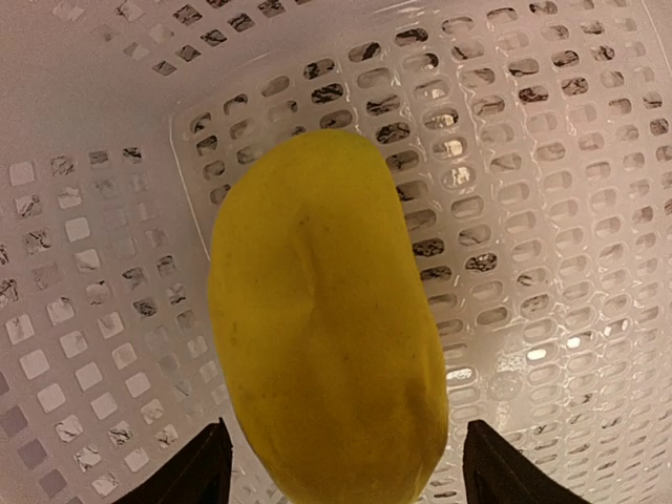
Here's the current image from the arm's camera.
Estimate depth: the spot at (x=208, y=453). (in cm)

7.8

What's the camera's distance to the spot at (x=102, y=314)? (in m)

0.092

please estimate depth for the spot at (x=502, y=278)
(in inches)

4.3

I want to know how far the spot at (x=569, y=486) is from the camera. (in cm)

12.4

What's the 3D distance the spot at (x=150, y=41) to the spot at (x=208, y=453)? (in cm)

11.8

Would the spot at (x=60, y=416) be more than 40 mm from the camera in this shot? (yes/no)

yes

